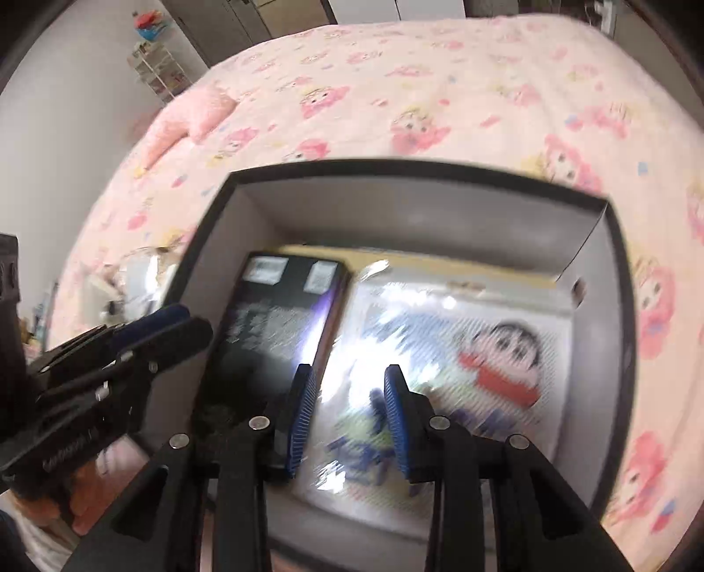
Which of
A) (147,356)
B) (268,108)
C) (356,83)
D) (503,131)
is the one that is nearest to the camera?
(147,356)

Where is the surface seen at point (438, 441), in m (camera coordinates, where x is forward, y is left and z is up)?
(0.072, -0.028, -0.043)

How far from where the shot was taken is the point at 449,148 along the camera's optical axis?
0.240 metres

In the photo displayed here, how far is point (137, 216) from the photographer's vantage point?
40.5 cm

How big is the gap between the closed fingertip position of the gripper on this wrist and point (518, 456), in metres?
0.086

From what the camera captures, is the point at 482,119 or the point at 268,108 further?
the point at 268,108

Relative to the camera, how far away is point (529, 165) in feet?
0.651

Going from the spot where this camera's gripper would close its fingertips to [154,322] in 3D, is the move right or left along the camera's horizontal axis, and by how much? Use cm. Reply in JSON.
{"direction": "left", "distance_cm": 9.5}

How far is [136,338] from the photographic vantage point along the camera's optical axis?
0.096m

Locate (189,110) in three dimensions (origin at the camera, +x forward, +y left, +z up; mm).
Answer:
(444, 380, 456)

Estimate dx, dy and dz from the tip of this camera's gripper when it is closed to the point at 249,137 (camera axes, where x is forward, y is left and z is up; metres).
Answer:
(0.237, 0.164, 0.307)

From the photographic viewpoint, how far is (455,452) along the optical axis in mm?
65

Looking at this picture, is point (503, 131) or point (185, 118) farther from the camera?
point (185, 118)

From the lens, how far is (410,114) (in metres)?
0.280

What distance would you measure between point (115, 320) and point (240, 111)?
0.461m

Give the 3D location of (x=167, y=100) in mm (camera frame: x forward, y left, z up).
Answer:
(1424, 1523, 1689)

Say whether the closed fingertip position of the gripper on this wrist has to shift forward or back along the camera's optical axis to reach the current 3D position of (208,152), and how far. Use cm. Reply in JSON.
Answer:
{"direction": "forward", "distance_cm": 26.6}

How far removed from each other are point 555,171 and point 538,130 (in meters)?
0.083

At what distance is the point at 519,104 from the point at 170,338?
1.471 ft

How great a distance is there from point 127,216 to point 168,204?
190mm

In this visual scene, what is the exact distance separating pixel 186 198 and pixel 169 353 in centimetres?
36.2

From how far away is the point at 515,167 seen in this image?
20.2 cm

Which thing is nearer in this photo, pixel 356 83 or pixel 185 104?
pixel 356 83

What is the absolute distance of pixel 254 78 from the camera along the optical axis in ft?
1.724

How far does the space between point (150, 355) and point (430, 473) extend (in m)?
0.120

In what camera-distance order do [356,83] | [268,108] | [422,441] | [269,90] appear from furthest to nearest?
[269,90], [268,108], [356,83], [422,441]

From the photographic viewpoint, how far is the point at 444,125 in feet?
0.843
